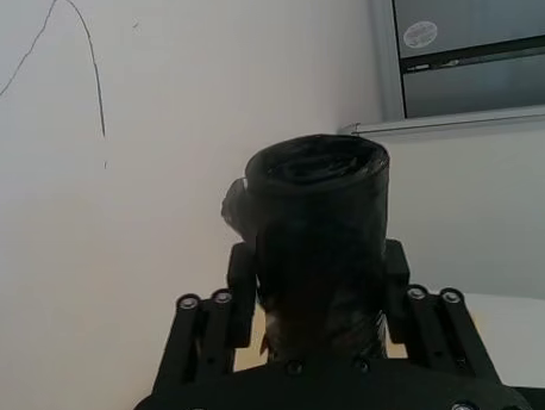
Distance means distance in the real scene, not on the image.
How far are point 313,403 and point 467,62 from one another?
3.277 feet

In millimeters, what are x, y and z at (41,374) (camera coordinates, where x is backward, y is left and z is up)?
(-321, 154, -113)

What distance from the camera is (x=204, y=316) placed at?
0.509 feet

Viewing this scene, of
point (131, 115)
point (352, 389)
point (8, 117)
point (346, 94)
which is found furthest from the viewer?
point (346, 94)

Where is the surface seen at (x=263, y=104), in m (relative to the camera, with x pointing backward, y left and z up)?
(-0.524, 0.009, 0.112)

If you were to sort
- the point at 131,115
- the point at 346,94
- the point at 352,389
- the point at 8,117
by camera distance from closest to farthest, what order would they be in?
the point at 352,389, the point at 8,117, the point at 131,115, the point at 346,94

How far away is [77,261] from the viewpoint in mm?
330

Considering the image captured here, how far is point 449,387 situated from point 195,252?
348mm

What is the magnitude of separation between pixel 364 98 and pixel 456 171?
0.266 meters

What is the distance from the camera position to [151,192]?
1.253 ft

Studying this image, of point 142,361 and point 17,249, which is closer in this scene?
point 17,249

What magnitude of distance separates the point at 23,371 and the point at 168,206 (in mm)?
157

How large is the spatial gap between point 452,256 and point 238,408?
2.276ft

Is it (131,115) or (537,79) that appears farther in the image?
(537,79)

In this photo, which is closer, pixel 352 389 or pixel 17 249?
pixel 352 389

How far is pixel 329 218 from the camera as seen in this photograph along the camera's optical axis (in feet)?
0.475

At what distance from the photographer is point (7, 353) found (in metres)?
0.297

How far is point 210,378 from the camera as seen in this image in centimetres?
12.9

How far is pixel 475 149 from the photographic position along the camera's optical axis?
2.209 ft

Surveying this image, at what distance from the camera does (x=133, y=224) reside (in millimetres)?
370

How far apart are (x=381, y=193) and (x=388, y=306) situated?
3.7 cm

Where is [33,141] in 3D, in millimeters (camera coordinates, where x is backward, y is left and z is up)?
(-289, 143, 38)

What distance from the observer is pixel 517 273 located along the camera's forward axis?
0.705m
